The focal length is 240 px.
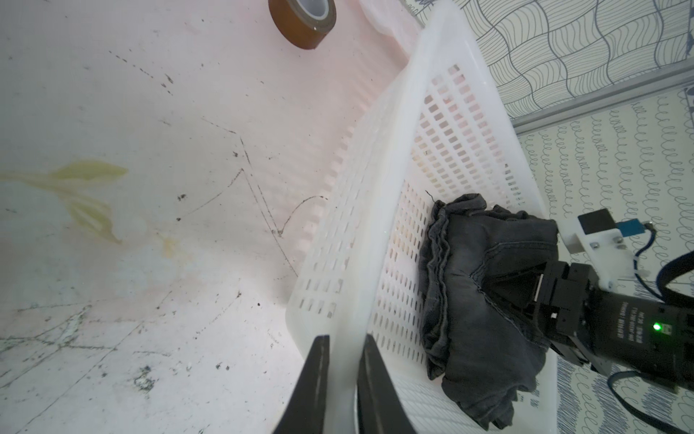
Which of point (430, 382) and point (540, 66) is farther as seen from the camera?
point (540, 66)

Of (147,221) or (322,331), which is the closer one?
(322,331)

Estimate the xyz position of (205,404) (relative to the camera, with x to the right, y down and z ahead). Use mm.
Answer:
(-87, 113, 152)

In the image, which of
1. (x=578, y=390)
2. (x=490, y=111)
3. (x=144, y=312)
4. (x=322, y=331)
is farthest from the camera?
(x=578, y=390)

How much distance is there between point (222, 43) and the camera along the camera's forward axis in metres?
0.18

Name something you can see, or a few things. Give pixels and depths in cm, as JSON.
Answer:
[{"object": "pants", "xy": [469, 320], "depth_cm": 24.3}, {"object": "brown tape roll", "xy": [302, 18], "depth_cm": 20.4}]

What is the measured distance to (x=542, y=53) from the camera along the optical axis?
1.476ft

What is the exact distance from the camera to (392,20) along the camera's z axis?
0.33 metres

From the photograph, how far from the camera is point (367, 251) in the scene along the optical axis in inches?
3.54

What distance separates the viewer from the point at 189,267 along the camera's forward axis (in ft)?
0.51

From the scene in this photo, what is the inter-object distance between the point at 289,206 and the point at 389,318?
0.456ft

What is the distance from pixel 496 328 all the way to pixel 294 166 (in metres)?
0.24

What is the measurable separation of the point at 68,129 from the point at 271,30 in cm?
15.9

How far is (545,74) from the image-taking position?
0.48m

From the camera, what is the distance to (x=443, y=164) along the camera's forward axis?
288 millimetres

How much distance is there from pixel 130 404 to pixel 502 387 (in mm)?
283

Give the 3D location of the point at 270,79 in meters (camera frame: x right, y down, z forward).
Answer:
(-0.062, -0.106, 0.206)

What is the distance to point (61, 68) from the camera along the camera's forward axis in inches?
5.13
